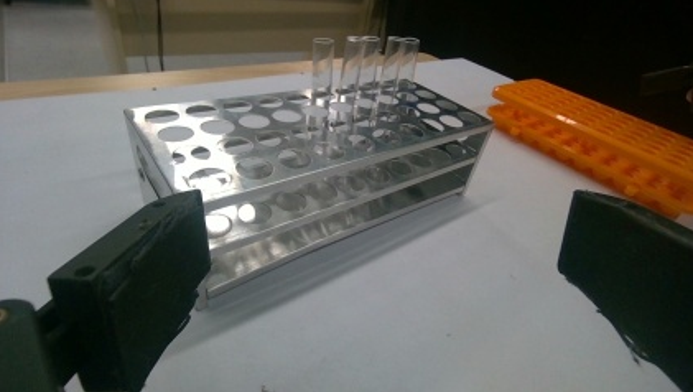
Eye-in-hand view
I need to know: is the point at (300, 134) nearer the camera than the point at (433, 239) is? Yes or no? yes
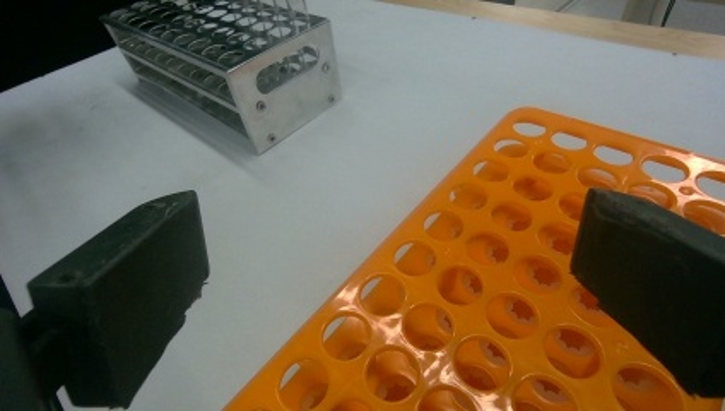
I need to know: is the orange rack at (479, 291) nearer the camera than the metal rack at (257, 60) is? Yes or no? yes
